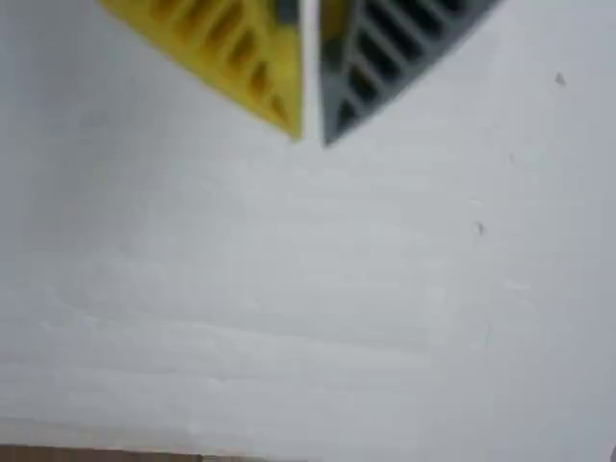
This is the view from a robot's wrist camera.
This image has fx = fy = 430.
Looking at this photo, what's the depth of the surface at (x=199, y=253)?
=> 240 millimeters
